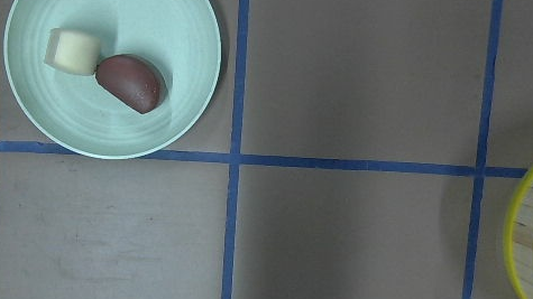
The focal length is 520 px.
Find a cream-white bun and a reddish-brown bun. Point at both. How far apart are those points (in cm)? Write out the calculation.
Cream-white bun: at (73, 49), depth: about 44.6 cm
Reddish-brown bun: at (130, 81), depth: about 46.4 cm
Difference in the image plane: about 5.2 cm
Depth difference = 46.4 - 44.6 = 1.8 cm
Distance = sqrt(difference in the image plane^2 + depth difference^2) = sqrt(5.2^2 + 1.8^2) = 5.5 cm
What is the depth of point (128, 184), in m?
0.515
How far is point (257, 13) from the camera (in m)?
0.500
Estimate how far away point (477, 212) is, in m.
0.516
